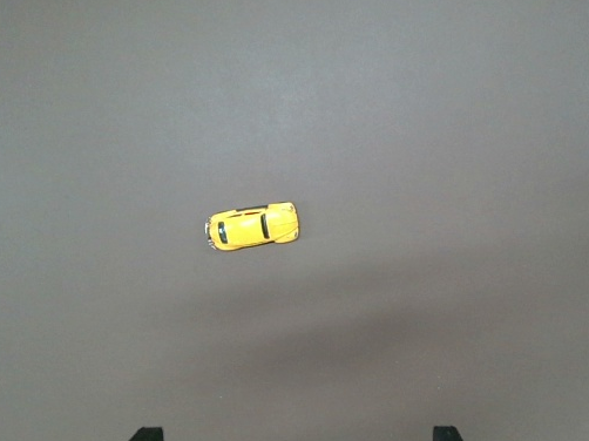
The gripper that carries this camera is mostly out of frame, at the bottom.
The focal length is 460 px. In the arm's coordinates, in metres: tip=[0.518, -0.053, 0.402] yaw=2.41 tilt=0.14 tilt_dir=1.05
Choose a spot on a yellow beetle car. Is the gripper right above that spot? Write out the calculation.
Yellow beetle car: at (239, 228)
Going straight down, the gripper lands at: (310, 240)
Error right in the picture ≈ -0.080 m
Error up in the picture ≈ 0.021 m
Picture right, in the arm's axes = (cos(yaw), sin(yaw)) = (cos(2.41), sin(2.41)) = (-0.744, 0.668)
Picture up, in the arm's axes = (-sin(yaw), cos(yaw)) = (-0.668, -0.744)
Move = error right × picture right + error up × picture up = -0.080 × (-0.744, 0.668) + 0.021 × (-0.668, -0.744) = (0.045, -0.069) m
Target = tip + move = (0.518, -0.053) + (0.045, -0.069) = (0.563, -0.122) m
Distance to move = √(0.045² + (-0.069)²) = 0.082 m
Lined up (within 0.02 m)? 0.082 ≥ 0.02, so no
